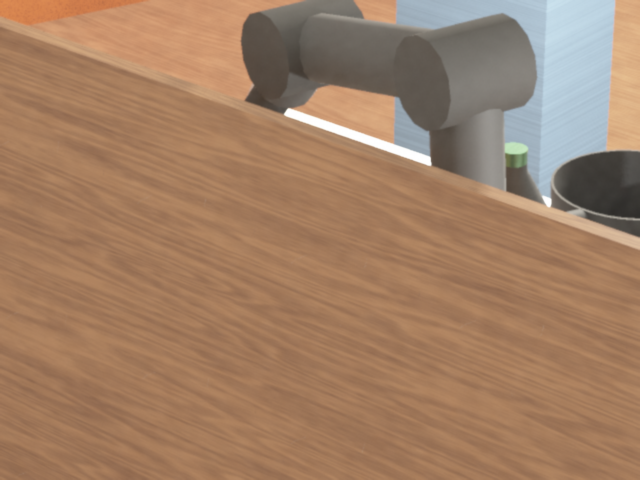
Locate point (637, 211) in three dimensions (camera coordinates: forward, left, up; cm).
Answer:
(332.6, -40.3, 3.6)

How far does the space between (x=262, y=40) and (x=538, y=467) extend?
0.563 m

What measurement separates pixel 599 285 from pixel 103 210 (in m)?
0.643

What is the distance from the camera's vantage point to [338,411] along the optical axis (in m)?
2.670

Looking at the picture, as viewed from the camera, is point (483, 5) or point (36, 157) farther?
point (483, 5)

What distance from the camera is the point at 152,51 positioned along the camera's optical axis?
5909mm

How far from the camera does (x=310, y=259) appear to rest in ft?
8.590

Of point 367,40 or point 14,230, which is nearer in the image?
point 367,40

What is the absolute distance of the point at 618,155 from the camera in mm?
3295

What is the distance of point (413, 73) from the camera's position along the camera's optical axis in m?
2.526

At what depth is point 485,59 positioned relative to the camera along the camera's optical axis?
8.206 ft

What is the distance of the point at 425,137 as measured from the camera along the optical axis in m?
4.279

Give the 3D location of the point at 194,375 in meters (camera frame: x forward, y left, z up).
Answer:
(2.797, 0.134, -0.145)

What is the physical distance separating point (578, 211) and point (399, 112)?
1190 mm

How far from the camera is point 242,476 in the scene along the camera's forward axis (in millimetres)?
2804

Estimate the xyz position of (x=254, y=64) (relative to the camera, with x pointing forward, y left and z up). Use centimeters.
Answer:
(278.7, 7.0, 18.7)

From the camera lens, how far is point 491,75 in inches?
98.57

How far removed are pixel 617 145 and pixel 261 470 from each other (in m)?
2.806

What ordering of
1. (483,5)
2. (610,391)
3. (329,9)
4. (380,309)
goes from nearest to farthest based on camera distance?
(610,391) → (380,309) → (329,9) → (483,5)

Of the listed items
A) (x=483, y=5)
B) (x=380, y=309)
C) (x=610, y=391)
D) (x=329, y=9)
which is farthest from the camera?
(x=483, y=5)

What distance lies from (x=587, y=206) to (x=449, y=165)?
0.795m

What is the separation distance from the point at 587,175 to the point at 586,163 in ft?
0.056
